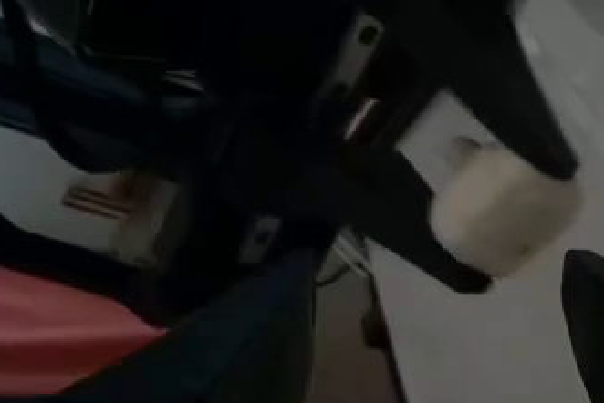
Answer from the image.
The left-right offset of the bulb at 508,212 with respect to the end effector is 14 millimeters to the right.
